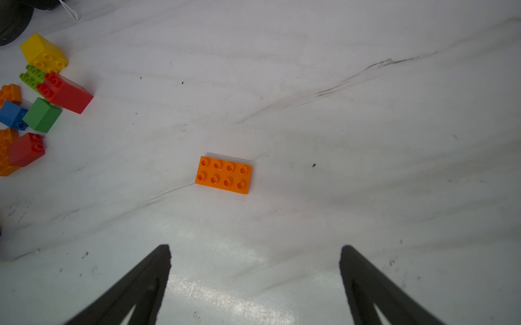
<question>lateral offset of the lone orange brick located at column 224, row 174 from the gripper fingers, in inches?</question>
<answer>left by 1.5</answer>
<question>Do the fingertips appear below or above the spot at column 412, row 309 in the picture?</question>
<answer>above</answer>
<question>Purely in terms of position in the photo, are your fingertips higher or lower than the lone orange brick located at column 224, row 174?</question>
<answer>lower</answer>
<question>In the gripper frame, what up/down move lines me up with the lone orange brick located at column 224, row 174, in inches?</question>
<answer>down by 1.0</answer>
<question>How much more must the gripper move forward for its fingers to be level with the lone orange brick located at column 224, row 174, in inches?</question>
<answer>4.7</answer>
